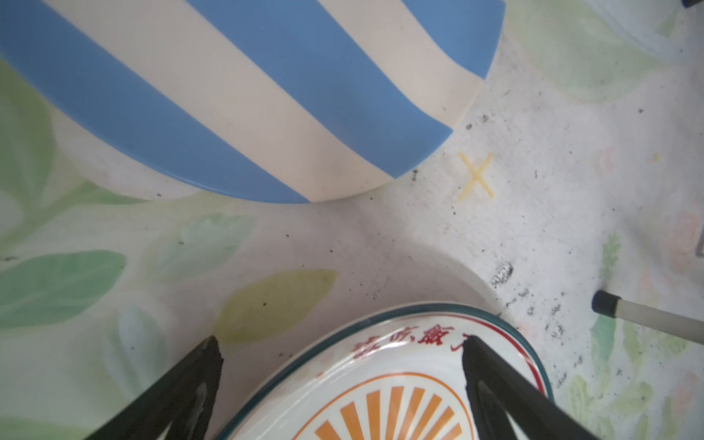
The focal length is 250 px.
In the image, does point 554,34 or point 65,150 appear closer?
point 65,150

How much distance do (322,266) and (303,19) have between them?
9.4 centimetres

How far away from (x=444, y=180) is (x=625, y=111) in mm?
161

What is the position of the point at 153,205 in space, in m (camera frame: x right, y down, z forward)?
(-0.069, -0.002, 0.089)

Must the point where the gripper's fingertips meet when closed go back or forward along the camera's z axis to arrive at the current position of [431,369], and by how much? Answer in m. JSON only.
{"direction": "forward", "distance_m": 0.031}

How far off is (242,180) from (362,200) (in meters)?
0.053

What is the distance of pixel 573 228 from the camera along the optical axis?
16.6cm

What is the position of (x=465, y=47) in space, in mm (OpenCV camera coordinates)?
(57, -74, 117)

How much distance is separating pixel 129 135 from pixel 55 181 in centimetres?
2.8

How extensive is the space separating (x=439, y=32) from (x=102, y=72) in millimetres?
131

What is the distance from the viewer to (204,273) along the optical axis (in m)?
0.096

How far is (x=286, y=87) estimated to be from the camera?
9.5 cm

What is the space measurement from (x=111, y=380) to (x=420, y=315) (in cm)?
12.4

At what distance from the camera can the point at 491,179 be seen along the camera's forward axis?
0.139m

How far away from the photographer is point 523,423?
0.069 metres

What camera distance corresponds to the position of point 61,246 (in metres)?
0.082

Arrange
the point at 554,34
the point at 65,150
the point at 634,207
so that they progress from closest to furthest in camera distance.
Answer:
the point at 65,150, the point at 554,34, the point at 634,207

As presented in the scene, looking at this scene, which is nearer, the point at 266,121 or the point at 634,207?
the point at 266,121

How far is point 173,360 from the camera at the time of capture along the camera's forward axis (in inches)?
3.74

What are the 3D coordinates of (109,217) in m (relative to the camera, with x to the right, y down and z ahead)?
(-0.081, 0.001, 0.085)

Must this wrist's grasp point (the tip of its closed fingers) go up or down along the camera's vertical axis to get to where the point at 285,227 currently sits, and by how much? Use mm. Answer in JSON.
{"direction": "up", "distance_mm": 45}

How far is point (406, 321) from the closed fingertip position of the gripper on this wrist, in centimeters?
3.5

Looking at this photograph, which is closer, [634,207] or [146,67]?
[146,67]

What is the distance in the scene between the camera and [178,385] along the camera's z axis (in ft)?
0.226

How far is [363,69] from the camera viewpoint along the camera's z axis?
0.343 ft

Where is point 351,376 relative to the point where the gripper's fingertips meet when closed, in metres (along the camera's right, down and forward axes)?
(0.003, 0.019, 0.017)

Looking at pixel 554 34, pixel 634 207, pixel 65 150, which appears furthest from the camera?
pixel 634 207
